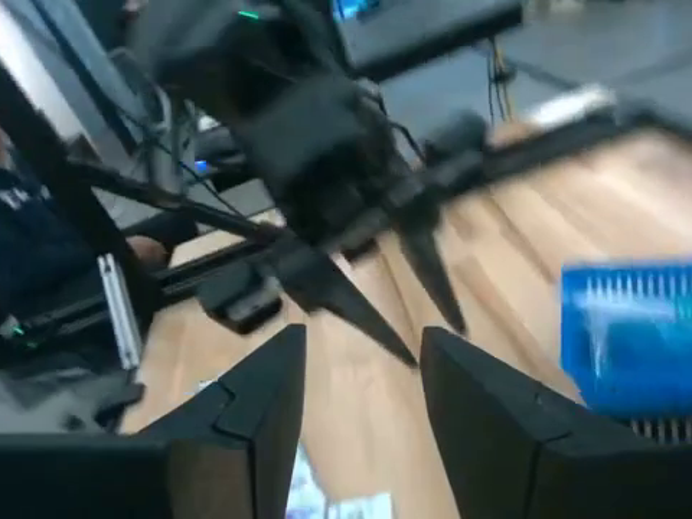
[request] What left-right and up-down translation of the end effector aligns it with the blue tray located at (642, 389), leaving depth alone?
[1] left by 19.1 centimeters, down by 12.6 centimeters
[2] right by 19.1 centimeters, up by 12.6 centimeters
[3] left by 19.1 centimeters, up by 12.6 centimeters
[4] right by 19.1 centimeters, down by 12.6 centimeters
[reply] 4
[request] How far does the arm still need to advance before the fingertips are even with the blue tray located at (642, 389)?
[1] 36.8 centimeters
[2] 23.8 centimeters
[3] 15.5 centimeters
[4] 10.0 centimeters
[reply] 3
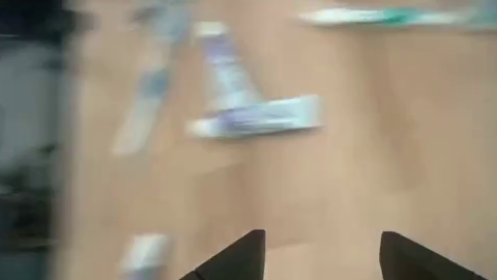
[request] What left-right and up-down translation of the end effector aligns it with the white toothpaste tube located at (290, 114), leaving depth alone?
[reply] Left by 1.6 centimeters, up by 1.3 centimeters.
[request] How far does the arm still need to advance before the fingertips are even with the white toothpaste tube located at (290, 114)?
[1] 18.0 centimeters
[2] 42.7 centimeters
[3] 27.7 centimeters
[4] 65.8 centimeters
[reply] 1
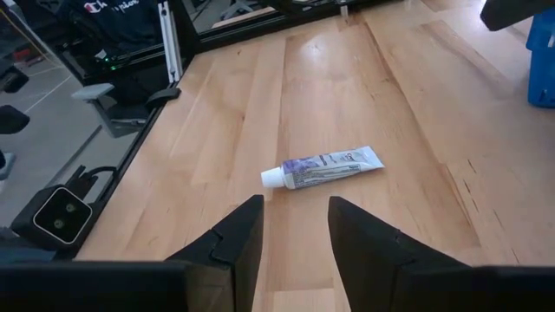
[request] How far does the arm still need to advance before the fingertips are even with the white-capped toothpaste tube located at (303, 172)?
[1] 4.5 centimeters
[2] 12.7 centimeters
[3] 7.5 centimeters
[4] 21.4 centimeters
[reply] 2
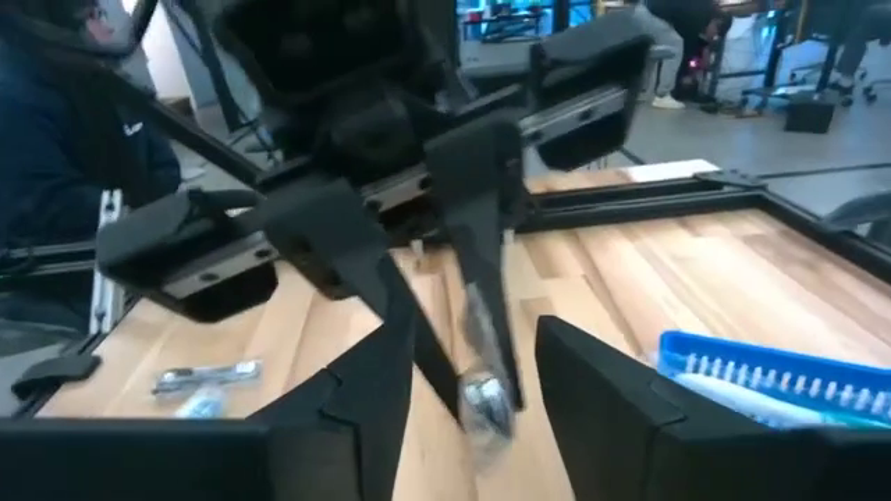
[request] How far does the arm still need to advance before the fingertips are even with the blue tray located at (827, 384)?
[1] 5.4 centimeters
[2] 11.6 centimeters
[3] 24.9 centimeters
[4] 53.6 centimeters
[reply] 2
